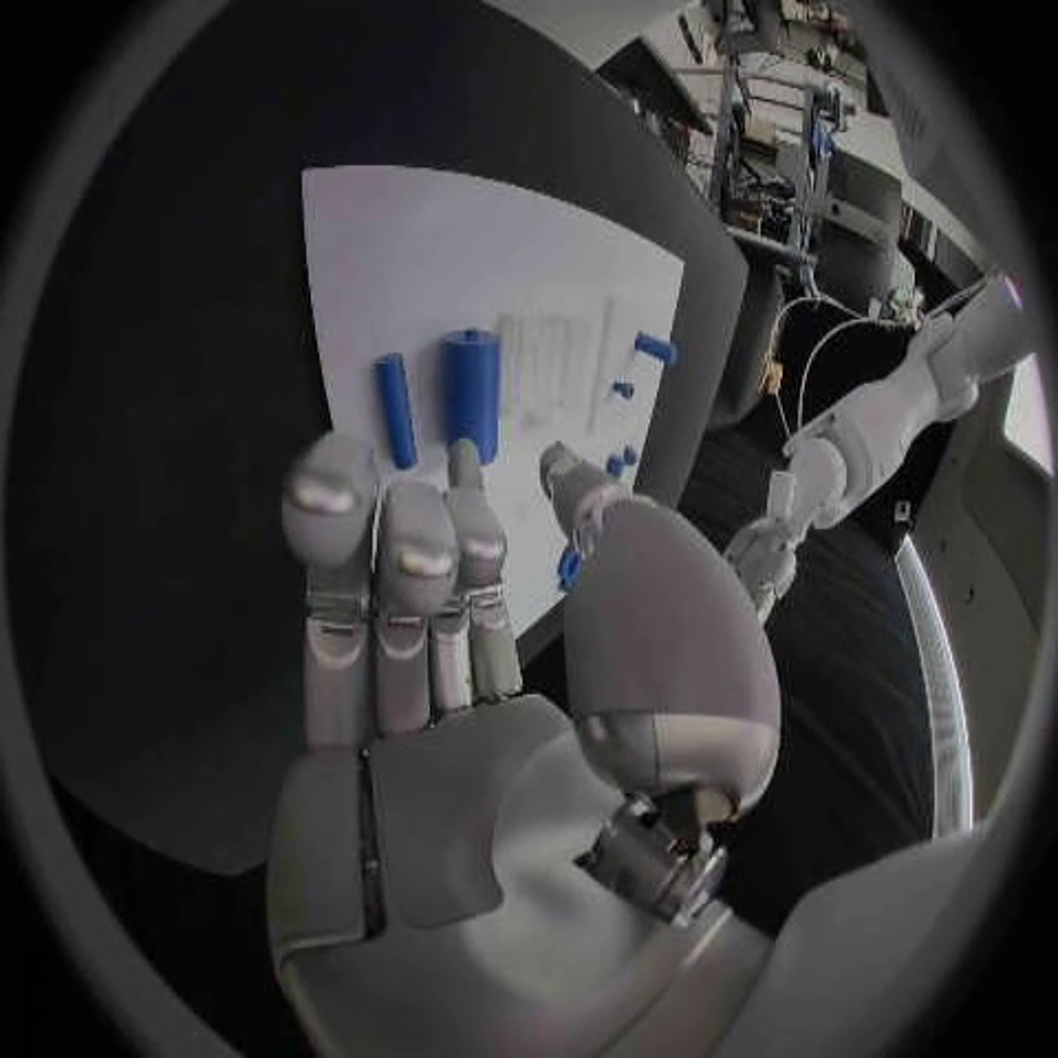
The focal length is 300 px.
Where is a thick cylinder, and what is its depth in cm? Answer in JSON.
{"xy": [468, 395], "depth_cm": 14.6}
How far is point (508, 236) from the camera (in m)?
0.145
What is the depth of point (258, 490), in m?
0.118
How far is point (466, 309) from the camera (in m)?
0.152
